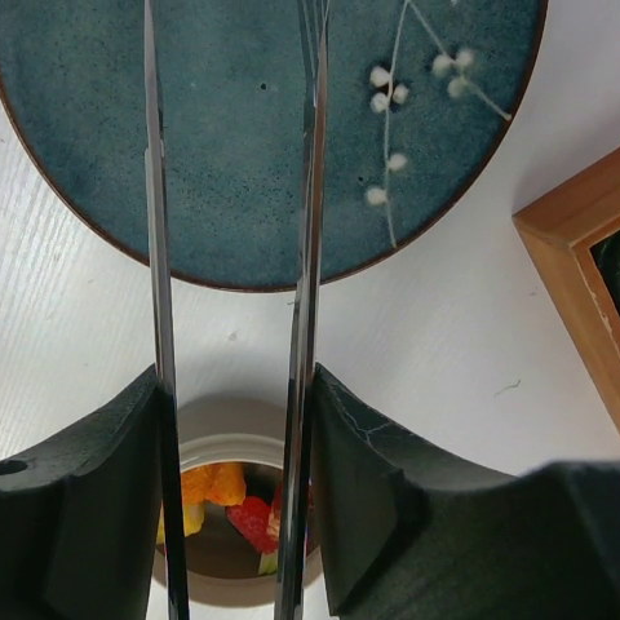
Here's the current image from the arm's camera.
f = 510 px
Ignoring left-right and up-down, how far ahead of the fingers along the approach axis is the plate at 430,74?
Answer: 127mm
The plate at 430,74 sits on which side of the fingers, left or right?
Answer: right
